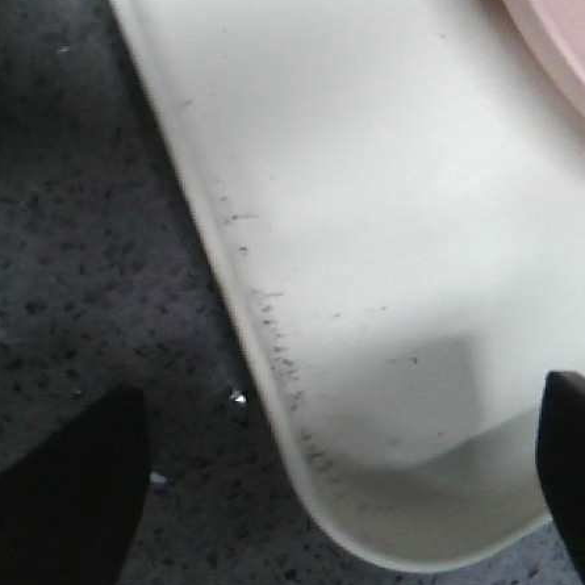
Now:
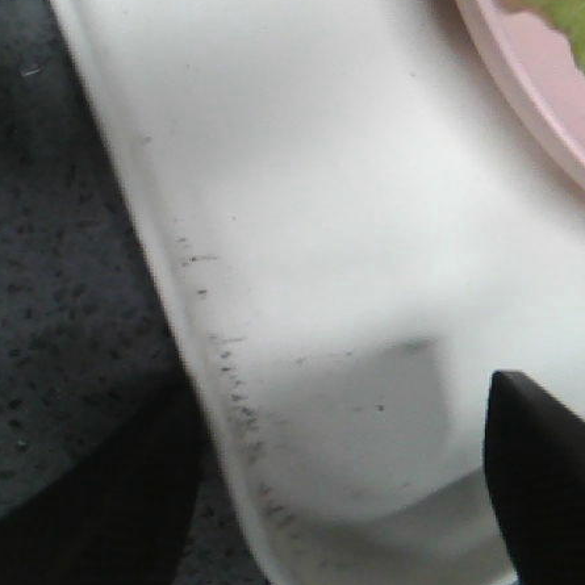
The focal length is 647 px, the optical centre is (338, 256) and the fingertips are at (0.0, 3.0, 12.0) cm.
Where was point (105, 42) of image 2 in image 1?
[148, 8]
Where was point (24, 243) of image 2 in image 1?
[75, 203]
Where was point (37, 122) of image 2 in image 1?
[84, 86]
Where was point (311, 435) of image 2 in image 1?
[349, 386]
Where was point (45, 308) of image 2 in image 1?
[96, 265]
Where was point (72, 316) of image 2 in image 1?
[122, 272]
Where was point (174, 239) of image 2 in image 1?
[216, 198]
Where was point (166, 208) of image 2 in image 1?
[208, 168]
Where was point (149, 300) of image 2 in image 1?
[193, 257]
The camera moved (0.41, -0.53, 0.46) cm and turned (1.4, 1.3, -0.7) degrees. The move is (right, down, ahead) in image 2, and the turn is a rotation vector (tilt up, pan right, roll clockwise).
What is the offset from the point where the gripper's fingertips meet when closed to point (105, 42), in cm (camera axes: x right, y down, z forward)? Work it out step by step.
Match in image 1: (148, 8)
Lens distortion: small
Without the rotation = (148, 8) rotated by (-1.4, -1.3, 0.7) degrees = (137, 22)
Parallax in x = 137 - 105 = 32 px
Pixels from centre = 137 - 338 = -201 px
Depth = (focal length * move right - pixels from centre * move ahead) / parallax = (647 * 0.41 - (-201) * 0.46) / 32 = (265.27 - (-92.46)) / 32 = 357.73 / 32 = 11.2 cm
Right of the camera = (x - centre x) * depth / focal length = (105 - 338) * 11.2 / 647 = -4.0 cm
Down from the camera = (y - centre y) * depth / focal length = (42 - 256) * 11.2 / 647 = -3.7 cm
From the fingertips = (right, down, depth) - fingertips = (-4.0, -3.7, 11.2) - (0.0, 3.0, 12.0) = (-4.0, -6.7, -0.8) cm
Would the fingertips close on that exact spot? no
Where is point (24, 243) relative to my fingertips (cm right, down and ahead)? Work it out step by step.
Match in image 1: (75, 203)
Lens distortion: small
Without the rotation = (75, 203) rotated by (-1.4, -1.3, 0.7) degrees = (59, 215)
Parallax in x = 59 - 24 = 35 px
Pixels from centre = 59 - 338 = -279 px
Depth = (focal length * move right - pixels from centre * move ahead) / parallax = (647 * 0.41 - (-279) * 0.46) / 35 = (265.27 - (-128.34)) / 35 = 393.61 / 35 = 11.2 cm
Right of the camera = (x - centre x) * depth / focal length = (24 - 338) * 11.2 / 647 = -5.4 cm
Down from the camera = (y - centre y) * depth / focal length = (243 - 256) * 11.2 / 647 = -0.2 cm
From the fingertips = (right, down, depth) - fingertips = (-5.4, -0.2, 11.2) - (0.0, 3.0, 12.0) = (-5.4, -3.2, -0.8) cm
Would the fingertips close on that exact spot? no
